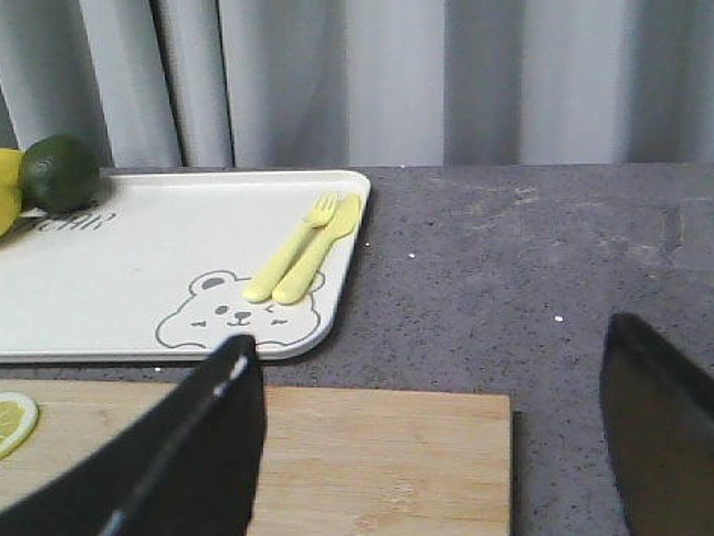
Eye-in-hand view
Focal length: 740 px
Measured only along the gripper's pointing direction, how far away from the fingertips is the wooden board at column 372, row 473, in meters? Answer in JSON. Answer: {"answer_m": 0.207}
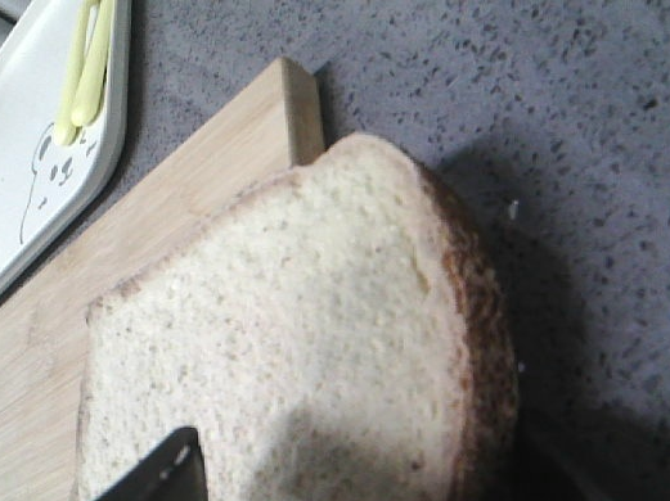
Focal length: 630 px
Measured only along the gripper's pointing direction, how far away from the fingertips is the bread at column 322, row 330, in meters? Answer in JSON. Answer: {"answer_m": 0.023}
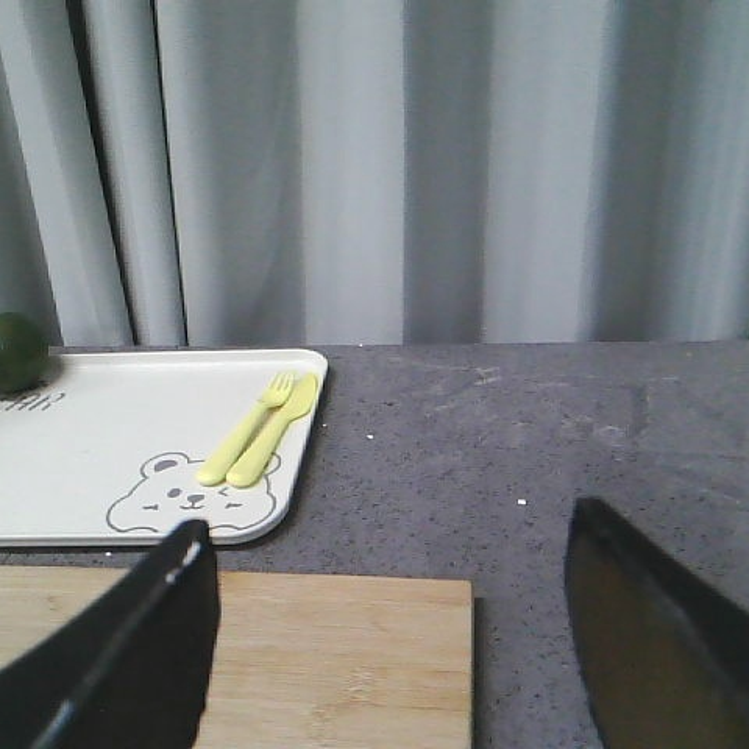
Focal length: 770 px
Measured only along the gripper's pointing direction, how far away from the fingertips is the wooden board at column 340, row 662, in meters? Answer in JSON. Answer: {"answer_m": 0.206}
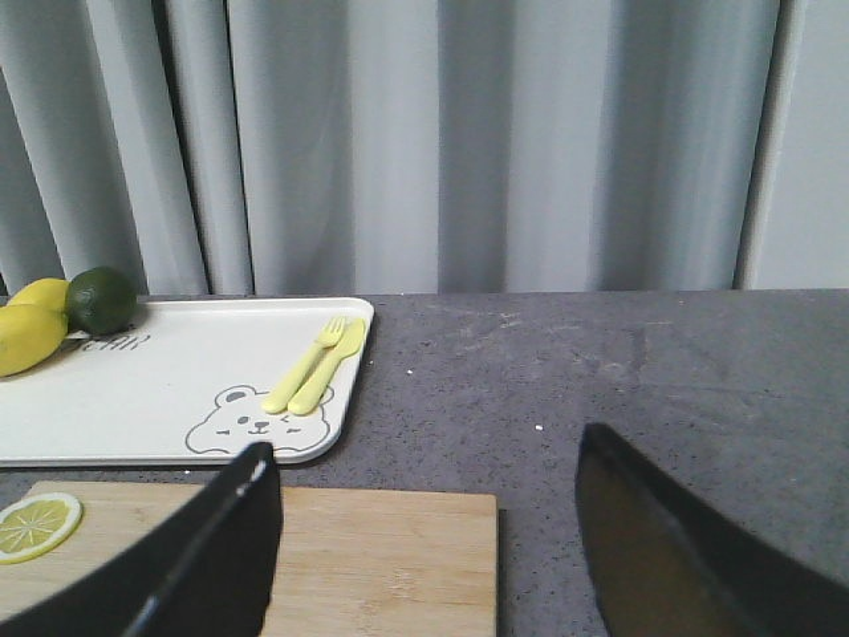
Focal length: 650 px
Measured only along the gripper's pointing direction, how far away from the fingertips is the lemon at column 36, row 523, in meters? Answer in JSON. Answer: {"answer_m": 0.245}
